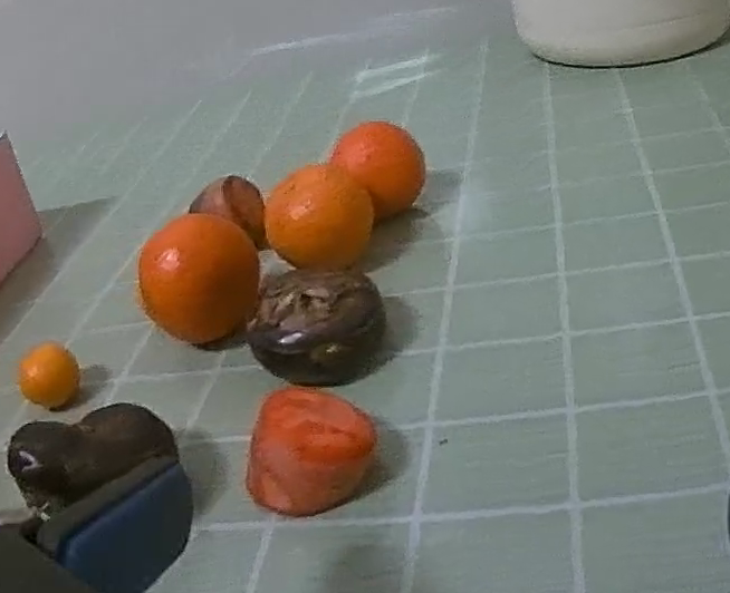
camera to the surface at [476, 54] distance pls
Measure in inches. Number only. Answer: 19.4
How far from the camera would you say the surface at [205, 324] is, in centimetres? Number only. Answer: 26.6
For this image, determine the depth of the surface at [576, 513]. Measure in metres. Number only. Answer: 0.178
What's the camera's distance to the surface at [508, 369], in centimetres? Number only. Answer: 22.9
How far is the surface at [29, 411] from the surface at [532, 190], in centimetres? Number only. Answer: 20.6
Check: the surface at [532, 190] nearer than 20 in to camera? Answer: Yep
